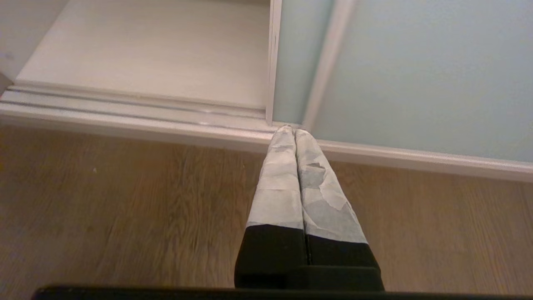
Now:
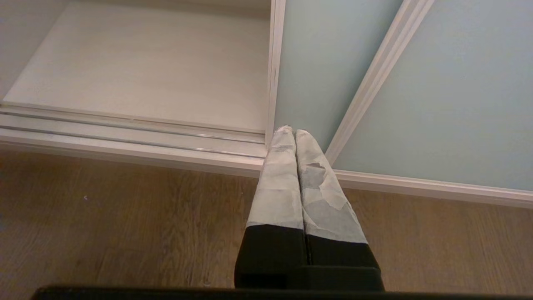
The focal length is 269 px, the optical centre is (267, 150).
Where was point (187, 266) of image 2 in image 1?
[192, 232]
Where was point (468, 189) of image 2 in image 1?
[458, 161]
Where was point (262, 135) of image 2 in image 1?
[263, 111]
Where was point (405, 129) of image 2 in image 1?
[397, 94]
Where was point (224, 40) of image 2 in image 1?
[226, 24]
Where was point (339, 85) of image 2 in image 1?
[335, 51]
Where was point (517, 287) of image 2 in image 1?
[503, 251]
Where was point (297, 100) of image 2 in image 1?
[296, 69]
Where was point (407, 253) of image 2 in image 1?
[401, 221]
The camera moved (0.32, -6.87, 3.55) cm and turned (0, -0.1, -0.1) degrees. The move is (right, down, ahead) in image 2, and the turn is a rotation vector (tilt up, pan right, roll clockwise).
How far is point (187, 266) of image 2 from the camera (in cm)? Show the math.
Same point in image 1: (192, 232)
Lens distortion: small
Corrected for the turn = (192, 232) rotated by (0, 0.1, 0.1) degrees = (192, 232)
Parallax in y = 232 - 266 = -34 px
Pixels from centre = 232 - 150 = 82 px
Depth = (focal length · move down - pixels from centre · move ahead) / parallax = (269 · (-6.87) - 82 · 3.55) / (-34) = (-1848.03 - 291.1) / (-34) = -2139.13 / (-34) = 62.9 cm
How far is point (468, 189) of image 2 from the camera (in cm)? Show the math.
Same point in image 1: (458, 161)
Lens distortion: small
Corrected for the turn = (458, 161) rotated by (0, 0.1, 0.1) degrees = (459, 161)
Parallax in y = 161 - 189 = -28 px
Pixels from centre = 161 - 150 = 11 px
Depth = (focal length · move down - pixels from centre · move ahead) / parallax = (269 · (-6.87) - 11 · 3.55) / (-28) = (-1848.03 - 39.05) / (-28) = -1887.08 / (-28) = 67.4 cm
